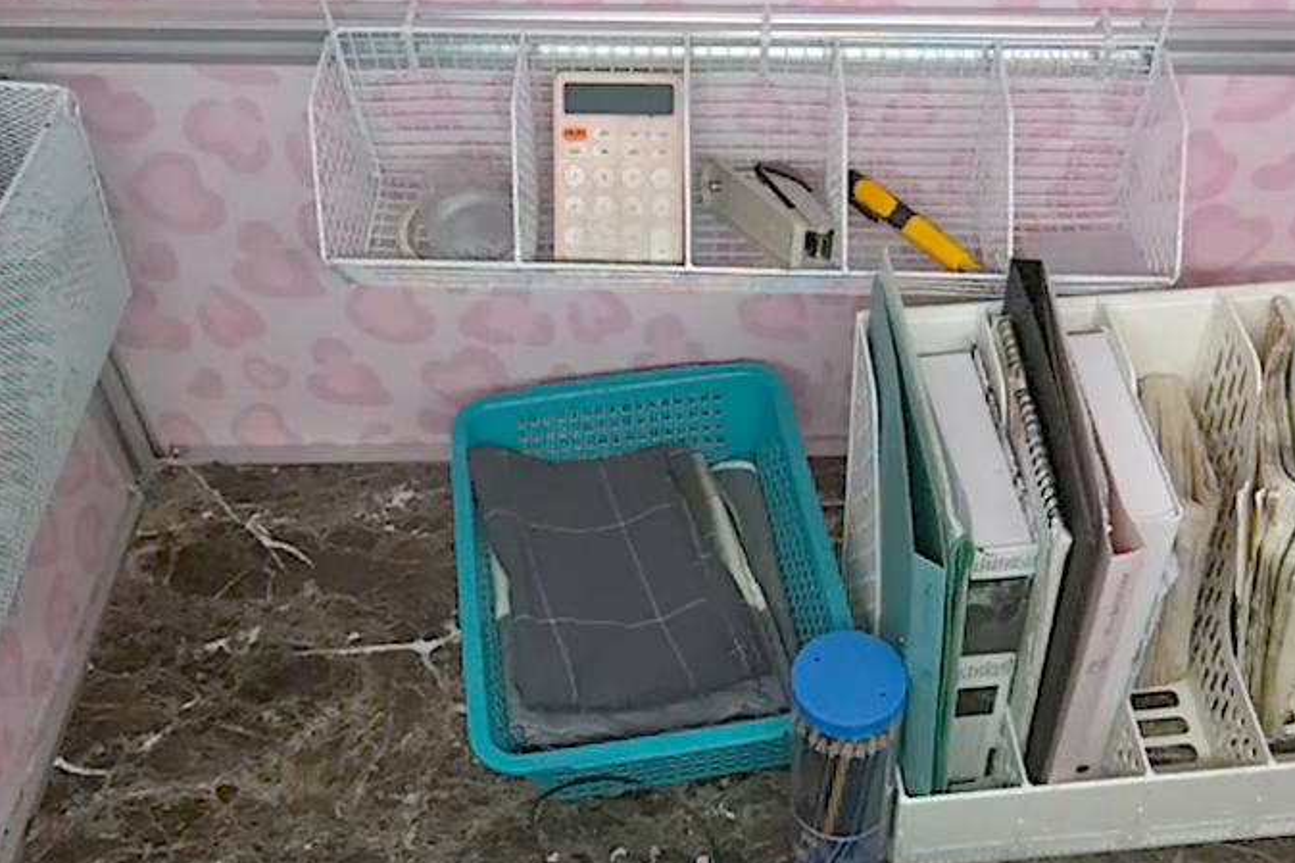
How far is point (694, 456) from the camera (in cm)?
117.4
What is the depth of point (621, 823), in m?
1.009
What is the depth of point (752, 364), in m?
1.206
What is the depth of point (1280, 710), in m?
1.018
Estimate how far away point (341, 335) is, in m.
1.186
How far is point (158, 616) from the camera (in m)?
1.132
